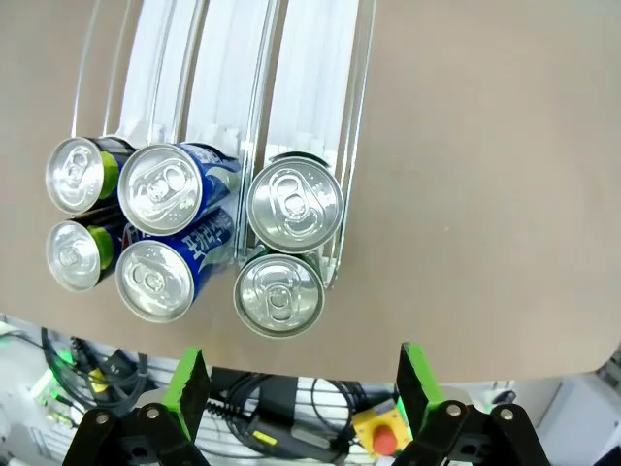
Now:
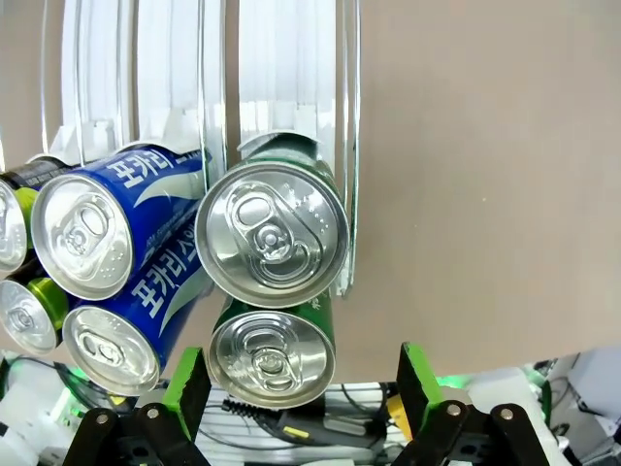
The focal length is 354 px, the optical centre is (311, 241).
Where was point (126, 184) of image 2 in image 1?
[201, 160]
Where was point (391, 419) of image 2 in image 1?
[356, 438]
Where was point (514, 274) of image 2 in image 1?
[471, 296]
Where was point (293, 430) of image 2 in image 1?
[262, 435]
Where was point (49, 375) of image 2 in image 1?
[35, 354]
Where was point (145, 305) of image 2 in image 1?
[190, 250]
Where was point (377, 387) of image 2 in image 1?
[344, 405]
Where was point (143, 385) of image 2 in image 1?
[174, 314]
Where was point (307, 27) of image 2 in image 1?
[326, 80]
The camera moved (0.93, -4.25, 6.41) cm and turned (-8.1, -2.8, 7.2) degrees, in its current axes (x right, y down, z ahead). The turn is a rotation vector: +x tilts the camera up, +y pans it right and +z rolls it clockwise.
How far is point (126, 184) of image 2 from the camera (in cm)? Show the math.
Match in image 1: (201, 160)
Lens distortion: too large to triangulate
Depth ≈ 12.2 cm
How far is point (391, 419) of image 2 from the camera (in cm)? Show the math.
Match in image 1: (356, 438)
Lens distortion: too large to triangulate
Depth ≈ 52.7 cm
